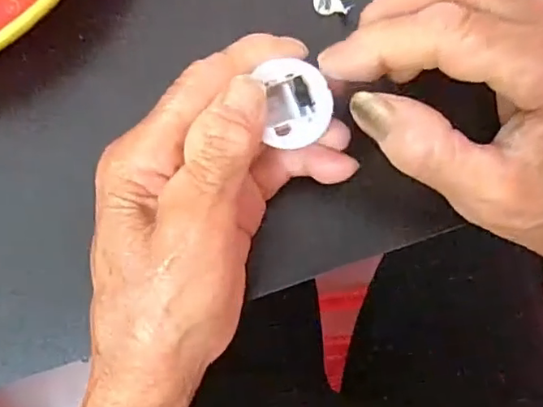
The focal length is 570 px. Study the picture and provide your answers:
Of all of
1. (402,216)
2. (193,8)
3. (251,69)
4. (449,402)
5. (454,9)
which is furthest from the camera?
(449,402)

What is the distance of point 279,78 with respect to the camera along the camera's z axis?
20.7 cm

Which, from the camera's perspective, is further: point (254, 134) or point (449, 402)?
point (449, 402)

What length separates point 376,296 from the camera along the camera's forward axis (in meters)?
0.52

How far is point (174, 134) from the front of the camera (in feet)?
0.64

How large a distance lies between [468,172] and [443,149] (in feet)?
0.04

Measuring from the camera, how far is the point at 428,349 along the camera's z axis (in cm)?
51.1

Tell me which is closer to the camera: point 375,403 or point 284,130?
point 284,130

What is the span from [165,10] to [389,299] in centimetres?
32.3

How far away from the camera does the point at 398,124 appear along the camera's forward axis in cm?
18.2

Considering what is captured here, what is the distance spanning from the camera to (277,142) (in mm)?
204

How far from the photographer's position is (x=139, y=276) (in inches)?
7.20

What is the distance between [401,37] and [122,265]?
115 mm

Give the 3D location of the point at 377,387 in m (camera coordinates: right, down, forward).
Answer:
(0.094, 0.163, 0.506)

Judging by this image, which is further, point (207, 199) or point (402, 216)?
point (402, 216)

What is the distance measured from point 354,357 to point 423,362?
6.3cm

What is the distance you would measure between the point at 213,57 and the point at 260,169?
0.154 feet

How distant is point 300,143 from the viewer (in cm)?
20.6

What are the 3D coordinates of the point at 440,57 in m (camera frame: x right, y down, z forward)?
(0.053, -0.045, 0.174)

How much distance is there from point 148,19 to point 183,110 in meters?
0.15

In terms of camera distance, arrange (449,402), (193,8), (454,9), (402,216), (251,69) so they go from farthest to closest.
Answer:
(449,402), (193,8), (402,216), (251,69), (454,9)

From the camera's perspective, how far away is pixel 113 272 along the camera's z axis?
18.7 centimetres

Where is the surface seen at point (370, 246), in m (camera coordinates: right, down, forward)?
(0.044, 0.019, 0.253)
